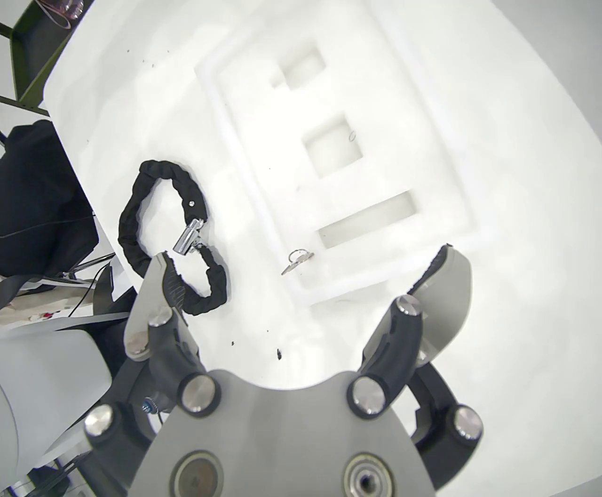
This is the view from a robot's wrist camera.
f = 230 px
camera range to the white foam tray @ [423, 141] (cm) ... 19.8
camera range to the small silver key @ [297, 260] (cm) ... 25.8
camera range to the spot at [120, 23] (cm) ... 32.5
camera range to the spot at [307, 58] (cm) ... 22.4
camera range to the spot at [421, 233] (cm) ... 20.6
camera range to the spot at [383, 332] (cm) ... 7.9
